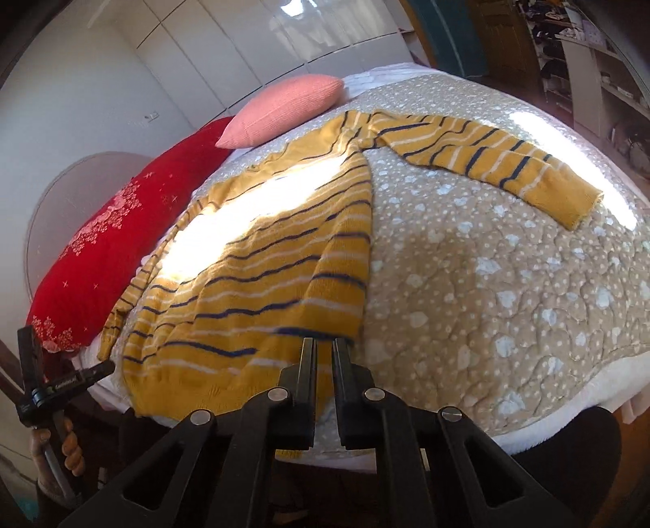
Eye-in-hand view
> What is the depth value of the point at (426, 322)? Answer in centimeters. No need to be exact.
approx. 14 cm
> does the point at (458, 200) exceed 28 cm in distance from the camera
no
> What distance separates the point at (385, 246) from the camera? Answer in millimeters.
approx. 197 mm
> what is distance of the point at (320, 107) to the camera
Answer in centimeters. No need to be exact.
approx. 58 cm
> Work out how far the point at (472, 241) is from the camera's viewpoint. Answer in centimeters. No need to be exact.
approx. 16 cm
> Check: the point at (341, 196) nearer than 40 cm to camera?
yes
